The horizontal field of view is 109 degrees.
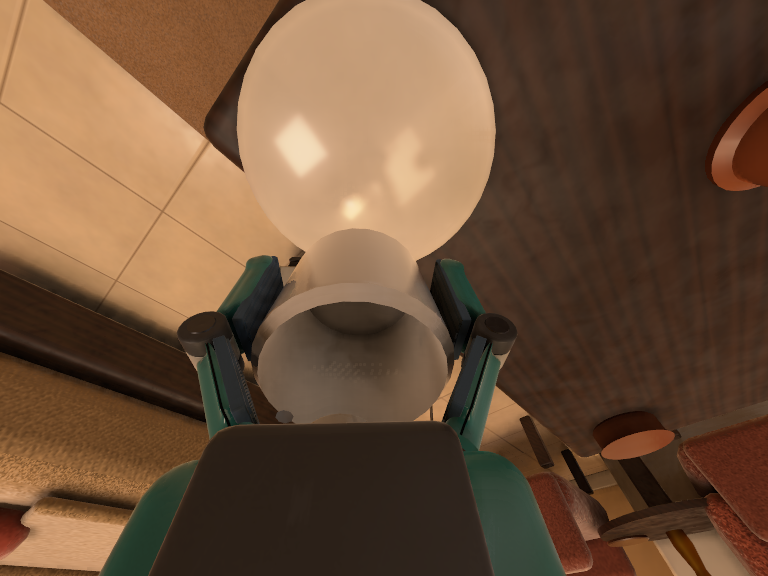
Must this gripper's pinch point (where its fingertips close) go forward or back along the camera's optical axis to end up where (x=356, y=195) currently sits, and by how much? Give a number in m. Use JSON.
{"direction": "forward", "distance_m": 0.136}

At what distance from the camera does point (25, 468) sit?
652 mm

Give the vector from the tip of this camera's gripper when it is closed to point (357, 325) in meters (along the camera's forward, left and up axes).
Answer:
(0.040, 0.004, -0.025)

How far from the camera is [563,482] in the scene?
1.319 meters

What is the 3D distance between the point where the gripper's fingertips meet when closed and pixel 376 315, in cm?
4.2

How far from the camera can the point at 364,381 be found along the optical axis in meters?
0.149

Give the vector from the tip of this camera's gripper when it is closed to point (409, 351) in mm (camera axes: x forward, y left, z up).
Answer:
(14, -27, -36)

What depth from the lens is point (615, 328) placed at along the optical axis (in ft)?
1.411

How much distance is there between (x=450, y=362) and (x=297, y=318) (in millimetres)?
85

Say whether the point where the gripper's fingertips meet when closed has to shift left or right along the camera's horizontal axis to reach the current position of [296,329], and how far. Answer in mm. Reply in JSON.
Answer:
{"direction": "left", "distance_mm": 34}

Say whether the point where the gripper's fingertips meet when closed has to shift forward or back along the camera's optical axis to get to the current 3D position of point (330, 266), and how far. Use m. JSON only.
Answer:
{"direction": "back", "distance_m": 0.031}

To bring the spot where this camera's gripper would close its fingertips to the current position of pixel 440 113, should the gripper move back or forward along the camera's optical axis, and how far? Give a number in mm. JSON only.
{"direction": "forward", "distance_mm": 97}

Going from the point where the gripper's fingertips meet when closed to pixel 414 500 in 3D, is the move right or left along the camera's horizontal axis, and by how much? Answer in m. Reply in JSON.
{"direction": "right", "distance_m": 0.016}

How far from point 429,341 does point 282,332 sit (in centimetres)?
6.9

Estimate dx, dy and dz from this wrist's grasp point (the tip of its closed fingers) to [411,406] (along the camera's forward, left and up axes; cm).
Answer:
(-1.0, -2.5, -5.5)

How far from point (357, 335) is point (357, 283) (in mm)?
95

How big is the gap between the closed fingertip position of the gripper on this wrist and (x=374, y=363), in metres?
0.051

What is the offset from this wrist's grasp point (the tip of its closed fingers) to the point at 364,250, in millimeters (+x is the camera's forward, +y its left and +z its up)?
(-17, -4, 15)

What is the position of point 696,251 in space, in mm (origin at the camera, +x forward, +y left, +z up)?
(348, -396, 46)

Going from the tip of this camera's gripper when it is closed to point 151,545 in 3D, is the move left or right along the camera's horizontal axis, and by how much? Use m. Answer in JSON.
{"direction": "left", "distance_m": 0.021}
